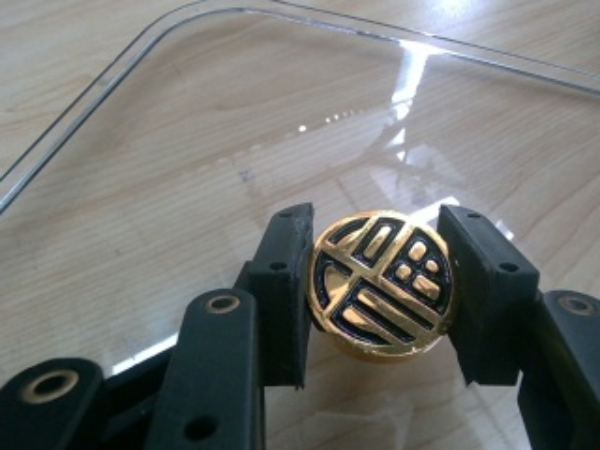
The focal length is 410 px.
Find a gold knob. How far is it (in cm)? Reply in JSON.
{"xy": [381, 285], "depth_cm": 8.6}
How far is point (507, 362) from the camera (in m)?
0.077
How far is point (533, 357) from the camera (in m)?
0.071
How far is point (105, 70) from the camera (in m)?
0.186
